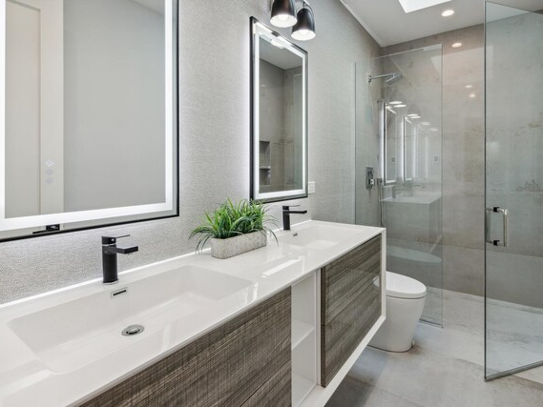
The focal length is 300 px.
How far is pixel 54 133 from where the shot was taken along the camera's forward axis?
3.04 ft

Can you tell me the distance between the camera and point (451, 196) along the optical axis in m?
3.08

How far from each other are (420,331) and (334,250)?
1.65 m

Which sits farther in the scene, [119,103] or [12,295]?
[119,103]

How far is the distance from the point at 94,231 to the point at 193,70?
2.55 feet

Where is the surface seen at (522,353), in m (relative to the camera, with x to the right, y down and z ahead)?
(1.64, 0.98, 1.97)

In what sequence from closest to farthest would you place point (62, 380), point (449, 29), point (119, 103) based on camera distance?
1. point (62, 380)
2. point (119, 103)
3. point (449, 29)

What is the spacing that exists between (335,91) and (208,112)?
1.48 metres

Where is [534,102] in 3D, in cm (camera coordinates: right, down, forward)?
(184, -71, 211)

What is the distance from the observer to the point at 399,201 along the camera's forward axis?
280 cm

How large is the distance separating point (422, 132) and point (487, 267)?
1276mm

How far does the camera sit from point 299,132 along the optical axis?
6.67 feet

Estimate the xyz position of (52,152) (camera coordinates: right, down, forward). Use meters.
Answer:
(-0.67, -0.15, 0.92)

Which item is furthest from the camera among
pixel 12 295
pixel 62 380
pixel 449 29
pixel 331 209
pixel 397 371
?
pixel 449 29

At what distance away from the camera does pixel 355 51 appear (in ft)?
9.24

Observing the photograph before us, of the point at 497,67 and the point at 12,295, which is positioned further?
the point at 497,67

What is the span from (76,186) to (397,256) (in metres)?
2.64

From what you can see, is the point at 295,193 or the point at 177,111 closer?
the point at 177,111

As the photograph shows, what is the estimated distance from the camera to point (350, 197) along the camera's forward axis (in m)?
2.80

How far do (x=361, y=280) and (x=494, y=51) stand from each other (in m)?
1.86

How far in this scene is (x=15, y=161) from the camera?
85 cm

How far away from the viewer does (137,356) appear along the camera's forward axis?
0.57m

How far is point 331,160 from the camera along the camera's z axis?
8.10ft
